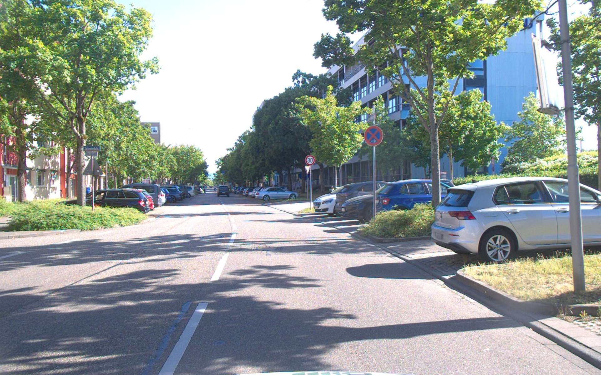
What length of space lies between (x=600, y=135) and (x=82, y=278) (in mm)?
14433

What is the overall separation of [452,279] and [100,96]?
19.0 m

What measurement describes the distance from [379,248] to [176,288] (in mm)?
6044

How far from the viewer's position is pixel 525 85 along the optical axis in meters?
55.5

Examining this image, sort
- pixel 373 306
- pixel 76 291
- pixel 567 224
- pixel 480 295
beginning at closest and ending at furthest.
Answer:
pixel 373 306 → pixel 480 295 → pixel 76 291 → pixel 567 224

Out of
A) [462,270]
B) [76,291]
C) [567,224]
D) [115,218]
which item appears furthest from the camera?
[115,218]

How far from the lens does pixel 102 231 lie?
19148 millimetres

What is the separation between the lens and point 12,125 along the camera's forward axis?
96.8 feet

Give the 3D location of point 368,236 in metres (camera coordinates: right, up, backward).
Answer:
(1.81, -1.42, -14.50)

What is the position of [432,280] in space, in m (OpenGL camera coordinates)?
(2.08, -1.51, -8.31)

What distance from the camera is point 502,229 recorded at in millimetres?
9137

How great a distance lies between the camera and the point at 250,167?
75.6 m

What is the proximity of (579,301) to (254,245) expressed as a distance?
8154 millimetres

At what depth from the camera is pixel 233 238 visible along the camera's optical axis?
14.3m

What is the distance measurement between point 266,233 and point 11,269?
24.4 ft

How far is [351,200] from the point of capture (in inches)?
774

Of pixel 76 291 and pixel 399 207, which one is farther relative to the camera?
pixel 399 207

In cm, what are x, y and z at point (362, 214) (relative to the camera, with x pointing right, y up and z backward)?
(216, -108, -1913)

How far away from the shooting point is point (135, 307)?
20.8 ft

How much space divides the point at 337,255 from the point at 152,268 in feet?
13.2

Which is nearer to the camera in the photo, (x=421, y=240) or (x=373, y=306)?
(x=373, y=306)

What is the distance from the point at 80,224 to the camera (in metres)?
19.3

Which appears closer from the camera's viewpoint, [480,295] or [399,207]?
[480,295]
